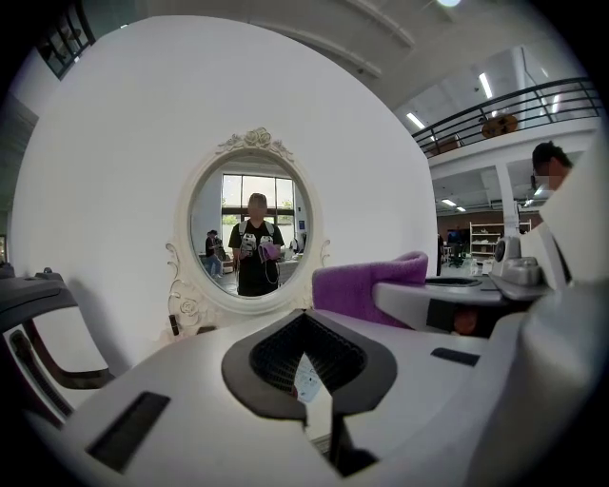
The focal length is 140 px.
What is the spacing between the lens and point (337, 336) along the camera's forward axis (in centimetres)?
7.0

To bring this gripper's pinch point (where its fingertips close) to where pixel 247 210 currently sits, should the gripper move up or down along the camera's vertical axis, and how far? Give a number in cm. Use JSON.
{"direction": "up", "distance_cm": 17.1}

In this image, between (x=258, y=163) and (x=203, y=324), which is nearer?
(x=203, y=324)

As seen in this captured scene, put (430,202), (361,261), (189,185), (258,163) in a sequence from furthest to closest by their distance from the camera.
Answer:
1. (430,202)
2. (361,261)
3. (258,163)
4. (189,185)

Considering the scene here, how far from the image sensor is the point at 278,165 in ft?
1.77

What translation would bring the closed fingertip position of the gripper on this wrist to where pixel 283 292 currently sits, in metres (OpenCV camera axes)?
(-0.088, 0.140, 0.419)

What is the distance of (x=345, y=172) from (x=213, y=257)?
666 mm

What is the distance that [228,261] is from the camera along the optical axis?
18.64 inches

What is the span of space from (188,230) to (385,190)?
977 mm

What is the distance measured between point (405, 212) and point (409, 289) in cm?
102.9

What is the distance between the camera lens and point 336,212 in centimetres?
60.7

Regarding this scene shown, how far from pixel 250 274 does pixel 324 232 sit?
328 millimetres

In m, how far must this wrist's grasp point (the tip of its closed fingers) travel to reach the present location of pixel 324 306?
0.05

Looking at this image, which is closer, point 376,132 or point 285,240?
point 285,240

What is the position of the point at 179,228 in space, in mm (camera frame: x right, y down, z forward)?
(-403, -43, 378)

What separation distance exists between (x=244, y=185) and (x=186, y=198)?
20.7cm

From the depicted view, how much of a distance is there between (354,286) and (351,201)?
1.921ft

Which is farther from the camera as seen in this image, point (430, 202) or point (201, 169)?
point (430, 202)

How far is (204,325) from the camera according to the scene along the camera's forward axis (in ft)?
1.29

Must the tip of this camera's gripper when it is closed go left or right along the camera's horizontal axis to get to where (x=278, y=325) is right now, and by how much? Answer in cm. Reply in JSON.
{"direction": "left", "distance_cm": 2.4}

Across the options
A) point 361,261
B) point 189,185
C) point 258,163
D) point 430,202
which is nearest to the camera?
point 189,185

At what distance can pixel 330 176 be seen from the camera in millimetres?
596

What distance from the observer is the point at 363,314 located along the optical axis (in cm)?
12.7

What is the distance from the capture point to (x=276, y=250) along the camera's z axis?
546mm

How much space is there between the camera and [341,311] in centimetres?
14.6

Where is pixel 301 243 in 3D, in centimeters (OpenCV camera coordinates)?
(-1.2, 0.4, 57.9)

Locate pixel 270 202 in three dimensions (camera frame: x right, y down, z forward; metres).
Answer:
(-0.130, -0.156, 0.542)
